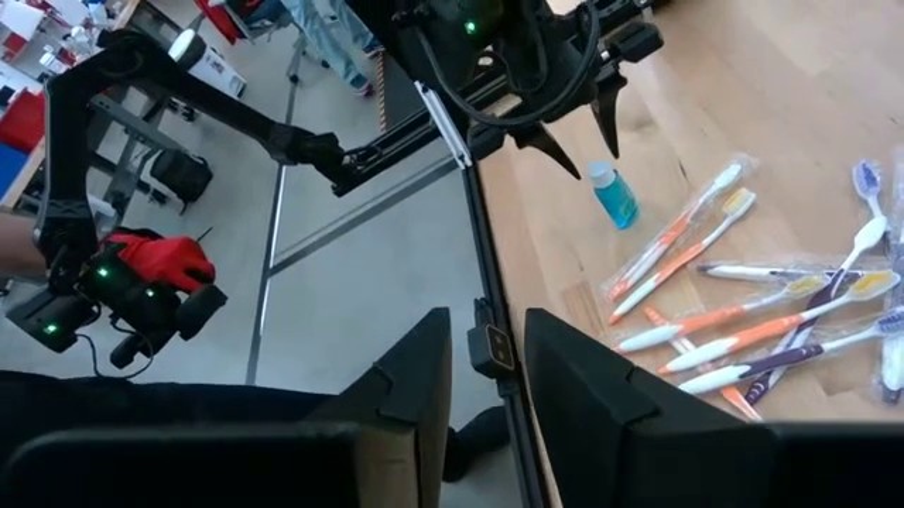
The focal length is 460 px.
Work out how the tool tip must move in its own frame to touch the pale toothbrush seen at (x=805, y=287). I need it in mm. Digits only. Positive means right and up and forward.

(273, -98, 232)

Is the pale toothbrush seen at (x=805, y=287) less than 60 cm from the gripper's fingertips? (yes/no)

Yes.

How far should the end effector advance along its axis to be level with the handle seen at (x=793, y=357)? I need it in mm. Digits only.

206

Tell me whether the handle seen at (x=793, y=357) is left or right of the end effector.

right

